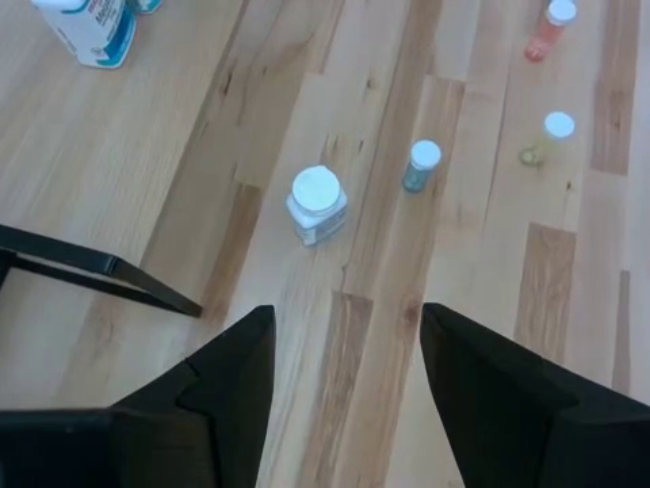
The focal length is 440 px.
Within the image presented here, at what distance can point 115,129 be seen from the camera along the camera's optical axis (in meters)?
0.303

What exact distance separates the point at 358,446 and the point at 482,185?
282 mm

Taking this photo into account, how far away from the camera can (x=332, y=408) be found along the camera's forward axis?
0.391 m

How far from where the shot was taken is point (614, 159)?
46.7 centimetres

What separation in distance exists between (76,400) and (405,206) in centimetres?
36.4

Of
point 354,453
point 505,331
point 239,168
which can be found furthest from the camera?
point 239,168

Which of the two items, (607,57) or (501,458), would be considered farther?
(607,57)

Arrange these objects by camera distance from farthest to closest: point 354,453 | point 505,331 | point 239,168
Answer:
1. point 239,168
2. point 505,331
3. point 354,453

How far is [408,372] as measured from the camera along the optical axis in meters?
0.401

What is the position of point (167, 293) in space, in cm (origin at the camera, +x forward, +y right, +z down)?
(33.2, -12.2, 3.8)

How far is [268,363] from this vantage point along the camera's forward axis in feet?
0.306

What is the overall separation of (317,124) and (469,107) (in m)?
0.166

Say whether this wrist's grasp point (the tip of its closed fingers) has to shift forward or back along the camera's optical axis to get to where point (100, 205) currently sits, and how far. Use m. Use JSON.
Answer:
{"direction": "forward", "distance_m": 0.175}

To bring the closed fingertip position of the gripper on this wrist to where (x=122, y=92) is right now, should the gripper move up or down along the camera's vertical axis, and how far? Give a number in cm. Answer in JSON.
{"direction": "up", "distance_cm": 13.0}

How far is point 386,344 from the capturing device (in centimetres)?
40.8

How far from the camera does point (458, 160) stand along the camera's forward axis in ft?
1.527

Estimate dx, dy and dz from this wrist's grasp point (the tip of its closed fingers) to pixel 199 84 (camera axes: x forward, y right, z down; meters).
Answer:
(0.205, -0.097, -0.136)

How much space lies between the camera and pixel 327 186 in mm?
364

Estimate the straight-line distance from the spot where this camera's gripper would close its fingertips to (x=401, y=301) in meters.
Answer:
0.320

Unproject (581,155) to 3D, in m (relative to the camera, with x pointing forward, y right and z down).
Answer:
(0.468, 0.268, -0.093)

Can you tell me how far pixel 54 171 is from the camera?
0.292 meters

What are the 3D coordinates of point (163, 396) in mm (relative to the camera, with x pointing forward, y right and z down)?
(61, -23, 22)

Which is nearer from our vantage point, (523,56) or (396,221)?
(396,221)

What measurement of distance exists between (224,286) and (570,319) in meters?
0.329

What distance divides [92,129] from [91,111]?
0.015 metres

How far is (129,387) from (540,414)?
16.09 inches

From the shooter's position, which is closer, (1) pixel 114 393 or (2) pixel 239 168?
(1) pixel 114 393
